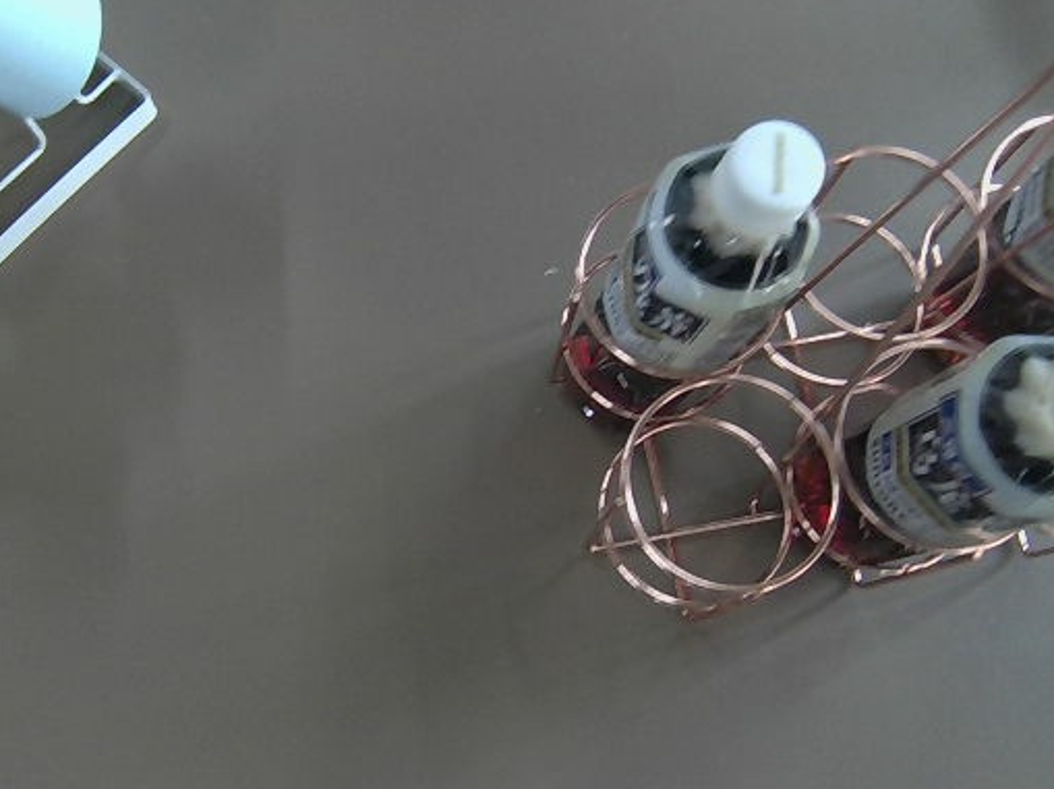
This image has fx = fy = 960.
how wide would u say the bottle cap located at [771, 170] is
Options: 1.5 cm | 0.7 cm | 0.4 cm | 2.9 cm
2.9 cm
